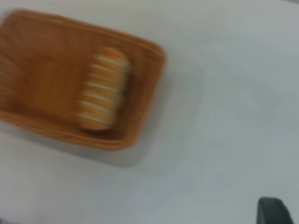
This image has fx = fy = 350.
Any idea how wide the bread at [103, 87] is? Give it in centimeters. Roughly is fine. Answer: Close to 7 centimeters.
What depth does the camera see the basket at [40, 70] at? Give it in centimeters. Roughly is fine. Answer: It's 66 centimeters away.
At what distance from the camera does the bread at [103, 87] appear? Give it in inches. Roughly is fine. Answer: The camera is 23 inches from the bread at [103, 87].
